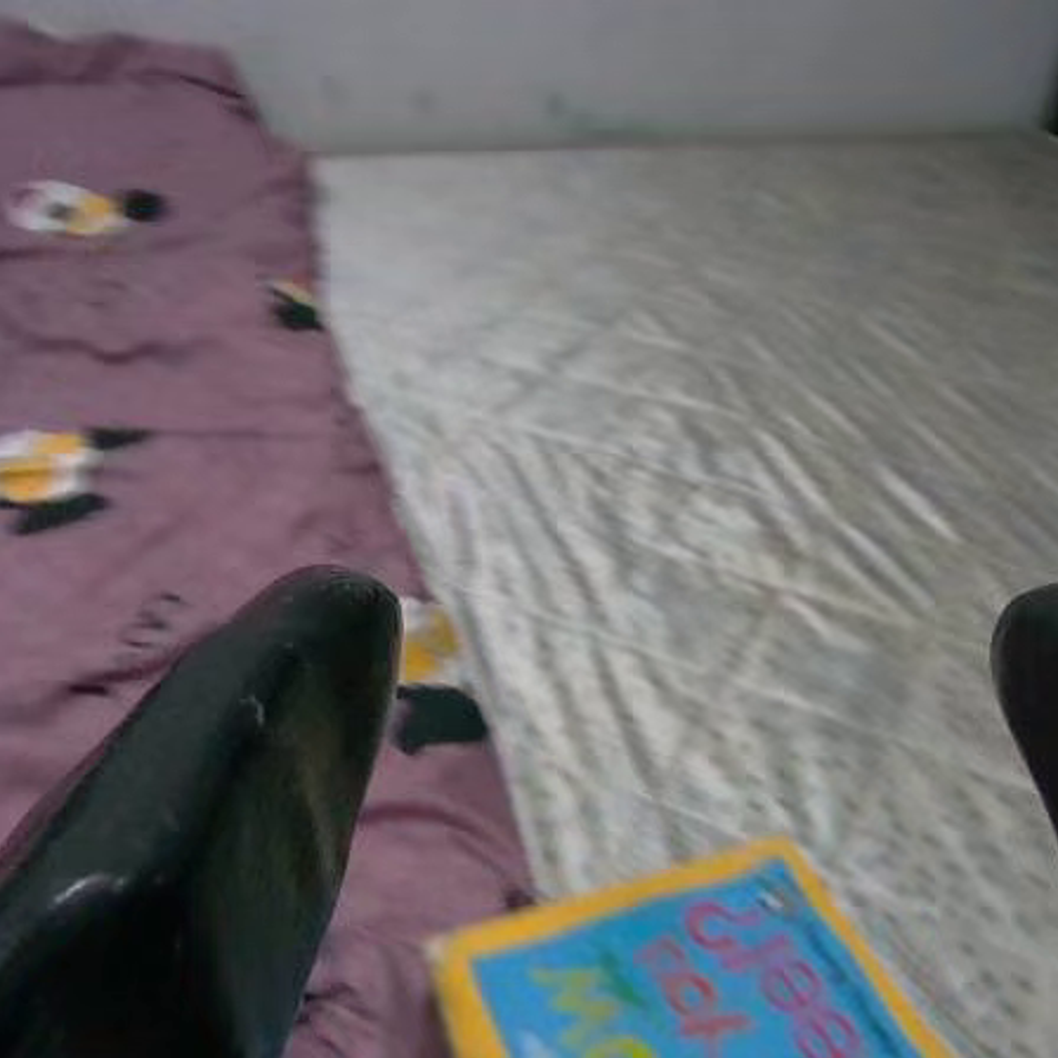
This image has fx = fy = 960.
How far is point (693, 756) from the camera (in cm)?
49.9
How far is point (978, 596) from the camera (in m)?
0.615
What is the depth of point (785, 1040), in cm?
37.4
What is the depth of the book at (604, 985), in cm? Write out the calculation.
Actual size ≈ 19.0 cm
Opposite edges: (438, 985), (898, 985)
Size in pixels = 898 − 438 = 460 px
Depth = focal length × actual size / size in pixels = 960 × 19.0 / 460 = 39.7 cm
